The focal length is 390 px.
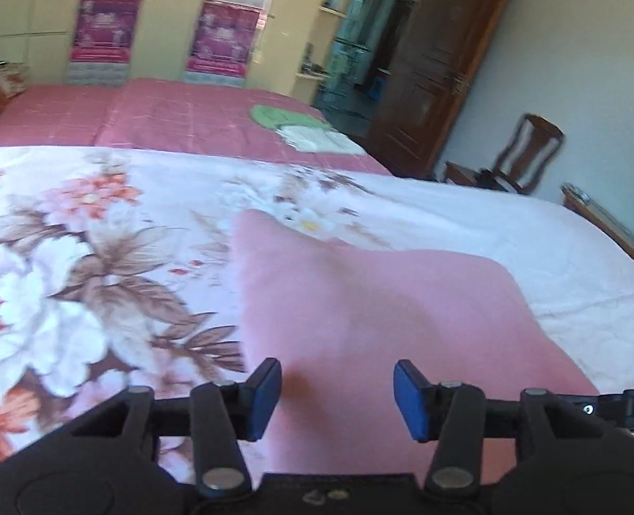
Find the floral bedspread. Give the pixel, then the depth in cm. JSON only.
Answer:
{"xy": [62, 260], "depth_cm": 23.0}

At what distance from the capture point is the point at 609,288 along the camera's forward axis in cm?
47.2

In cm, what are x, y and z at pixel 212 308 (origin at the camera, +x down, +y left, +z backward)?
(3.2, 6.8, -24.4)

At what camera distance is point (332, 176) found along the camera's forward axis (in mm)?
470

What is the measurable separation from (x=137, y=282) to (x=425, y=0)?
359.5 cm

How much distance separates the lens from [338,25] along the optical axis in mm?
2545

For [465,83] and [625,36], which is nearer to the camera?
[625,36]

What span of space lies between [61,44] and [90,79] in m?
0.312

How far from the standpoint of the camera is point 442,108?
9.022 feet

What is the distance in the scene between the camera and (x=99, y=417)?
0.078 m

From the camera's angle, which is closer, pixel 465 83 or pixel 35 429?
pixel 35 429

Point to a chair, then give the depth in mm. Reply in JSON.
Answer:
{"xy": [527, 156], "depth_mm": 2180}

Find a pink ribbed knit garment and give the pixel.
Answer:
(375, 318)

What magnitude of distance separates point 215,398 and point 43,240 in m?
0.235

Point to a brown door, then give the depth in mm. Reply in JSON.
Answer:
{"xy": [433, 61], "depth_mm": 2788}

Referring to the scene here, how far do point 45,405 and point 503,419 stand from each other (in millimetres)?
200

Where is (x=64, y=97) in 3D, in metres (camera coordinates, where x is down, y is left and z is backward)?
(-0.704, 1.103, -1.326)

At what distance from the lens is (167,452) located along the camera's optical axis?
15.6cm

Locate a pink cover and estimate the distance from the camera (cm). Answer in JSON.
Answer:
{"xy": [166, 115], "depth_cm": 121.8}

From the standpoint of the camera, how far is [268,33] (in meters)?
2.118

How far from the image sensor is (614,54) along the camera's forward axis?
1.546m

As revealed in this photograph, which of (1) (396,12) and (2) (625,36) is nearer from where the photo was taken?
(2) (625,36)
